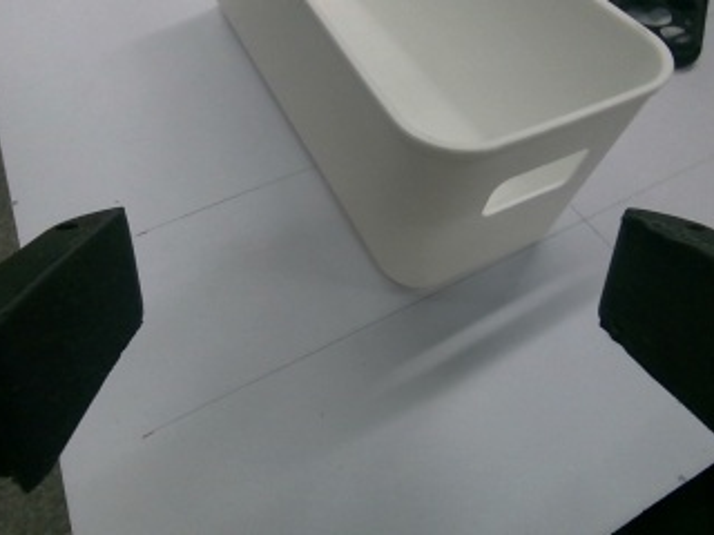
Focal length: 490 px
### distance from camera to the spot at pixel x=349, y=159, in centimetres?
Somewhere near 19.4cm.

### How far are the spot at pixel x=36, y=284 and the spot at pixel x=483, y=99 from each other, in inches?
The distance is about 9.4in.

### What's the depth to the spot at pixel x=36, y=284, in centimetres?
I'd say 6.4cm.

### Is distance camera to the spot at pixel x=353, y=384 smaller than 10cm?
No

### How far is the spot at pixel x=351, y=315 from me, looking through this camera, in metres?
Depth: 0.210m.

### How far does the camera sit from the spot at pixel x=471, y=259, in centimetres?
About 20.9cm.

